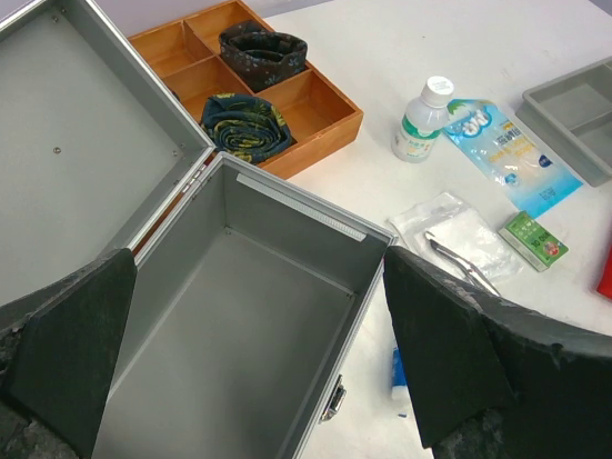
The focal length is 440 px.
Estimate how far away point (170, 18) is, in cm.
59.4
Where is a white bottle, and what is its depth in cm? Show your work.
Location: (425, 118)
Edge pixels: (401, 158), (448, 79)
Size in the image = √((448 − 401)² + (158 − 79)²) = 92 px
True size ≈ 10.1 cm
Distance from the camera = focal length × true size ÷ size in the image = 440 × 10.1 ÷ 92 = 48.3 cm
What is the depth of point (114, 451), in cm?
33.6
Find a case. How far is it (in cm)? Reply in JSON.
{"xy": [50, 151], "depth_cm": 30.3}
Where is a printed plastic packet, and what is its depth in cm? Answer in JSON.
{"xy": [537, 183], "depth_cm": 49.4}
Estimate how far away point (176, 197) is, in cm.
33.3
